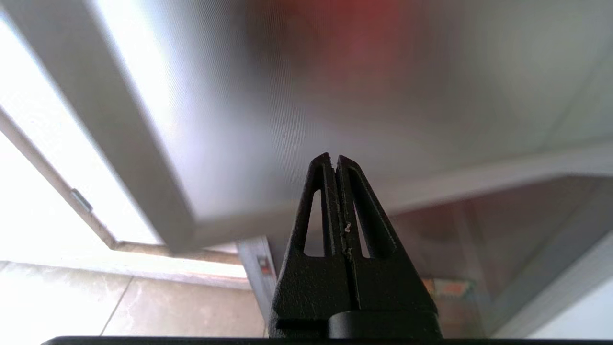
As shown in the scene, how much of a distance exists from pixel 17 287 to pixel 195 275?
0.741m

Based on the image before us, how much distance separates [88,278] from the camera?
1.255 metres

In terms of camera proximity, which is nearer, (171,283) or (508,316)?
(508,316)

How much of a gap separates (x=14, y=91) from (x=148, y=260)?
688 millimetres

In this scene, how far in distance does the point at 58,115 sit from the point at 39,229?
2.009 ft

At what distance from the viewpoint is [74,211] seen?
99.2 centimetres

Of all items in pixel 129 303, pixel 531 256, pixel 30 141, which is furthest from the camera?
pixel 129 303

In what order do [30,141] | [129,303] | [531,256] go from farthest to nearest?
[129,303] > [30,141] > [531,256]

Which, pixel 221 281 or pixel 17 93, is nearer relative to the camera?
pixel 17 93

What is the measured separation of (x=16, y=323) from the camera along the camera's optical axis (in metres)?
1.145

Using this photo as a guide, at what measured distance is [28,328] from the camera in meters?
1.130

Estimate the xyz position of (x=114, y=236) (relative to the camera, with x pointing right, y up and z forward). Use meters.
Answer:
(-0.721, -0.238, 1.147)

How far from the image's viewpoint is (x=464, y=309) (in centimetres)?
71.4

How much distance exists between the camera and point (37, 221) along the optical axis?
1.064 metres

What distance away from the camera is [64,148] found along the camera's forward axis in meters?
0.830

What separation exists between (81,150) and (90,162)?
0.145ft

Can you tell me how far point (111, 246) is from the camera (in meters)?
1.148

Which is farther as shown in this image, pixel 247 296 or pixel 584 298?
pixel 247 296

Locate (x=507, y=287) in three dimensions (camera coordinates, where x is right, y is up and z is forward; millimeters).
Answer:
(402, -231, 622)

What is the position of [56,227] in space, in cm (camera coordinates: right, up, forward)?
(-88.6, -19.3, 108.1)

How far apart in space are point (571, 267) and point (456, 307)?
25.0 cm

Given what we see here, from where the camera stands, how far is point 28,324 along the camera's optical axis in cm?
114.1

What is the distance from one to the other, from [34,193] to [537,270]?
1325 mm
